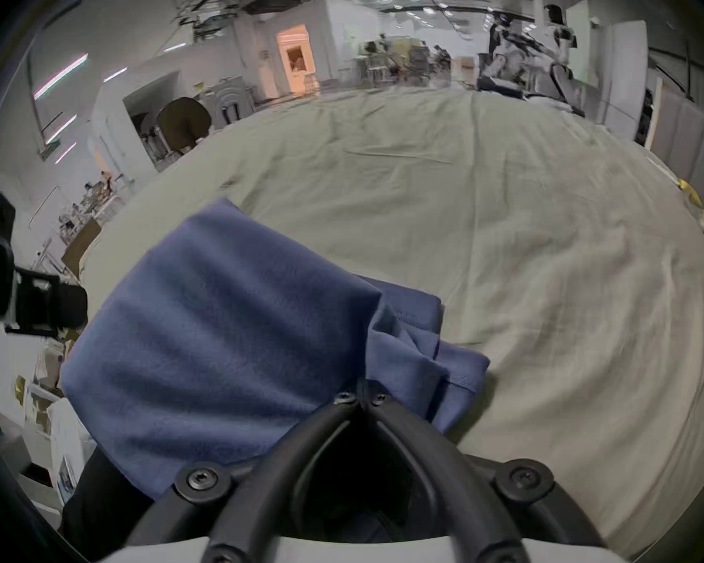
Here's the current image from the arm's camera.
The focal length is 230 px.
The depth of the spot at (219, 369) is 0.106 m.
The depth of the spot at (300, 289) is 0.122 m.
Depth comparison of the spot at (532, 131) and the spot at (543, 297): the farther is the spot at (532, 131).
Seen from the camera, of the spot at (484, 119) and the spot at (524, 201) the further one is the spot at (484, 119).
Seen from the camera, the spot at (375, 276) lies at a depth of 0.153 m.
